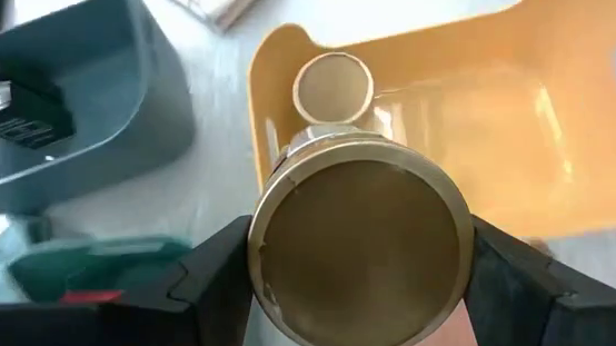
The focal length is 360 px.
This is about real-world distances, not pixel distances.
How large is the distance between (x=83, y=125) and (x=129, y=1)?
0.189 metres

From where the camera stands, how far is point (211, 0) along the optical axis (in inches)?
15.97

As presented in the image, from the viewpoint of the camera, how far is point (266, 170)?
10.26 inches

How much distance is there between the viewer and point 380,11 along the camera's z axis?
1.305 feet

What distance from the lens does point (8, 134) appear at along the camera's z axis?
0.381m

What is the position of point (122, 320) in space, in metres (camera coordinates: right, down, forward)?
(-0.023, 0.018, 0.045)

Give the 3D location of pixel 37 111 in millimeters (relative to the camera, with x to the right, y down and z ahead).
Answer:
(-278, -63, 375)

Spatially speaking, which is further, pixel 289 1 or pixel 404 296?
pixel 289 1

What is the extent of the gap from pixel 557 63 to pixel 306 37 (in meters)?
0.223

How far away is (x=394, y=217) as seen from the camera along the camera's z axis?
9.1cm

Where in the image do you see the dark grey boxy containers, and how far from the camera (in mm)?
[22,125], 374 mm

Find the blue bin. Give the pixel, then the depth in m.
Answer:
[93, 114], 0.425 m

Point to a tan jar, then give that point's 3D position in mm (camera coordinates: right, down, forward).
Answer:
[357,259], at (13, 22, 93)

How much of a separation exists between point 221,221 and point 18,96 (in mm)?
230

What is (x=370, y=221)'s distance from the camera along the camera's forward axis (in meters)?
0.092

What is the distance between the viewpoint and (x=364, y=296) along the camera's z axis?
0.095 metres

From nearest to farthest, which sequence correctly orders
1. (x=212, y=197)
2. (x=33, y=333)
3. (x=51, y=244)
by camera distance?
(x=33, y=333), (x=51, y=244), (x=212, y=197)

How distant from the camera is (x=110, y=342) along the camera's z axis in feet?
0.140

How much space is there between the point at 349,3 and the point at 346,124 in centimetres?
21.9
